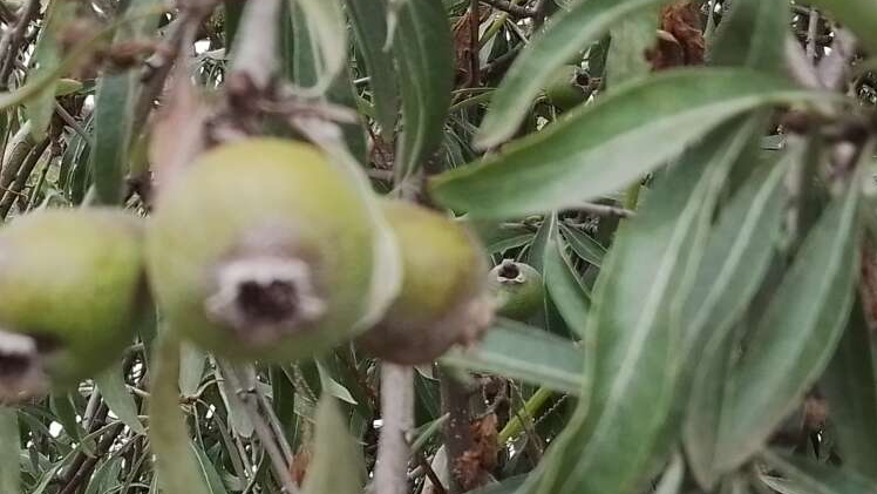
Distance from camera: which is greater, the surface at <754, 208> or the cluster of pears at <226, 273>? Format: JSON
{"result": "surface at <754, 208>"}
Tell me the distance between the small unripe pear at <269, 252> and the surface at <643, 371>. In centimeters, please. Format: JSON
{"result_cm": 5.1}
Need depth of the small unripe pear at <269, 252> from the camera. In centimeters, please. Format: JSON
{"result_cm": 20.9}
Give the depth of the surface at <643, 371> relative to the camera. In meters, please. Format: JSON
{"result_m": 0.232}
